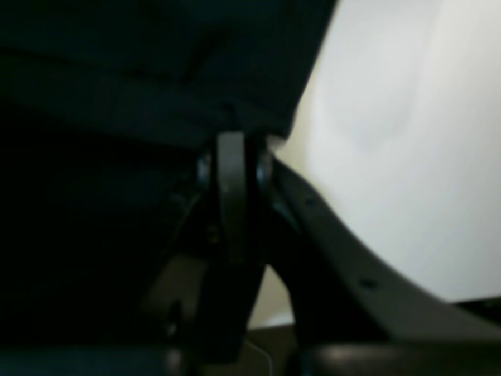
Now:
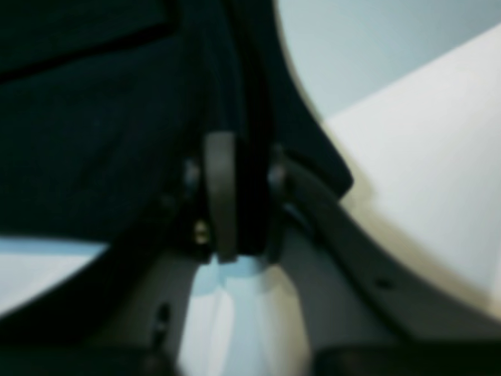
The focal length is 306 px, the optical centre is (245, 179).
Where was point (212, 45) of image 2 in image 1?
out of view
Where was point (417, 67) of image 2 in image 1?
out of view
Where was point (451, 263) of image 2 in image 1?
out of view
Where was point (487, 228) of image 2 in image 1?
out of view
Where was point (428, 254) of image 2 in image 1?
out of view
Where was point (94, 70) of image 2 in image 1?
out of view
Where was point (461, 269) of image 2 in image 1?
out of view
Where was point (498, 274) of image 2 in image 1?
out of view
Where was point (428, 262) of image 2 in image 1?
out of view
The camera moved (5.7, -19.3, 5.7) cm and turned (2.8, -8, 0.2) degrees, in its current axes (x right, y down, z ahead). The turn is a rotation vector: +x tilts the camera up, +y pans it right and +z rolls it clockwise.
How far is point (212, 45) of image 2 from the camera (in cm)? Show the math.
Same point in image 1: out of view, so can't triangulate
Depth ≈ 13.2 cm
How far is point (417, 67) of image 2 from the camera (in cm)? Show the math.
Same point in image 1: out of view, so can't triangulate
Depth ≈ 14.5 cm
